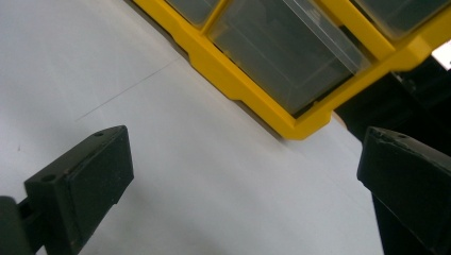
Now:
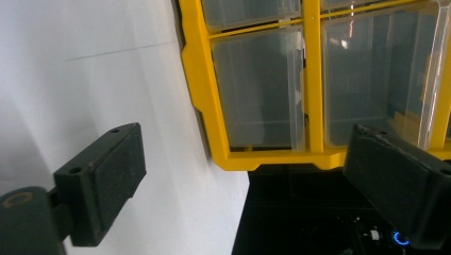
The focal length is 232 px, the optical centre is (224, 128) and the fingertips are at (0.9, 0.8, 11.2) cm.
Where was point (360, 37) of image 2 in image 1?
out of view
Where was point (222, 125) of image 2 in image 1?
[269, 99]
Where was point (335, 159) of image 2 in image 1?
[419, 46]
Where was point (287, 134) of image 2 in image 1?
[341, 63]
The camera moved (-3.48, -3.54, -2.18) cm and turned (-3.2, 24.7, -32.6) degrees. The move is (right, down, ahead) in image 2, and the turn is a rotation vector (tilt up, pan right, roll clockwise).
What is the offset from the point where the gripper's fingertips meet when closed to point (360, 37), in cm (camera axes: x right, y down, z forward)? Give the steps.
Match in image 1: out of view, so can't triangulate
Estimated depth ~ 18.2 cm
Right of the camera = (x - centre x) * depth / focal length = (360 - 224) * 18.2 / 232 = 10.7 cm
Down from the camera = (y - centre y) * depth / focal length = (37 - 128) * 18.2 / 232 = -7.1 cm
Offset = (right, down, depth) - fingertips = (10.7, -7.1, 18.2) - (0.9, 0.8, 11.2) = (9.8, -7.9, 7.0) cm
Between the fingers? no
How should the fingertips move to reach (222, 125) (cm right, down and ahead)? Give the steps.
Match in image 1: (269, 99)
Lens distortion: small
Without the rotation = (269, 99) rotated by (3.2, -24.7, 32.6) degrees = (185, 87)
Disparity in y = 87 - 125 = -38 px
Pixels from centre = 87 - 128 = -41 px
Depth = (focal length * move down - pixels from centre * move ahead) / disparity = (232 * (-3.54) - (-41) * (-2.18)) / (-38) = (-821.28 - 89.38) / (-38) = -910.66 / (-38) = 24.0 cm
Right of the camera = (x - centre x) * depth / focal length = (222 - 224) * 24.0 / 232 = -0.2 cm
Down from the camera = (y - centre y) * depth / focal length = (125 - 128) * 24.0 / 232 = -0.3 cm
Offset = (right, down, depth) - fingertips = (-0.2, -0.3, 24.0) - (0.9, 0.8, 11.2) = (-1.1, -1.1, 12.8) cm
Between the fingers? no
